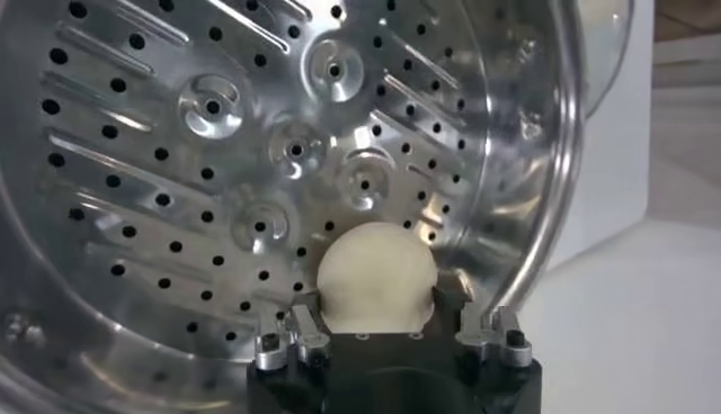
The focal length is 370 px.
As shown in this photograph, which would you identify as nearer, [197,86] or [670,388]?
[197,86]

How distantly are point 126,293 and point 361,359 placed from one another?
14.8cm

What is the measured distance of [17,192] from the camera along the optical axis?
0.175m

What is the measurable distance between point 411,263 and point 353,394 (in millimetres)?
110

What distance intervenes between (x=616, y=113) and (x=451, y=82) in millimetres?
415

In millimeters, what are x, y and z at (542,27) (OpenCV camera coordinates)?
(95, -99, 196)

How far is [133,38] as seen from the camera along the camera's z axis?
17.9 centimetres

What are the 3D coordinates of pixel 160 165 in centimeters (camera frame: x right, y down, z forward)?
(-11.0, -2.6, 19.9)

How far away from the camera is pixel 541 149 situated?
8.98 inches

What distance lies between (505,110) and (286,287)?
19.0 centimetres

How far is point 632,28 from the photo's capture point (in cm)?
49.9

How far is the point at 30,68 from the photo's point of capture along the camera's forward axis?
0.541 ft

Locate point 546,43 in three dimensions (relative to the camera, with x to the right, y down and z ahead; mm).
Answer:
(100, -93, 199)

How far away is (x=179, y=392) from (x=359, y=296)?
0.113 metres

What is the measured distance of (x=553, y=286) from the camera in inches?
21.05

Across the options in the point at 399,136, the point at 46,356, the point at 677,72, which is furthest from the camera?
the point at 677,72

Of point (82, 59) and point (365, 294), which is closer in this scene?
point (82, 59)

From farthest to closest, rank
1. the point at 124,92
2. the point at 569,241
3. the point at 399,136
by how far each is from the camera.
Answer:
the point at 569,241 > the point at 399,136 > the point at 124,92

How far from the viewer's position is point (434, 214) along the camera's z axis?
27.0cm

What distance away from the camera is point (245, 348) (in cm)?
24.9

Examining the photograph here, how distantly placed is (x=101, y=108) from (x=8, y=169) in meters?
0.049

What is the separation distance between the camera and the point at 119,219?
0.653ft

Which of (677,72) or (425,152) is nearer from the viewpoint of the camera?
(425,152)
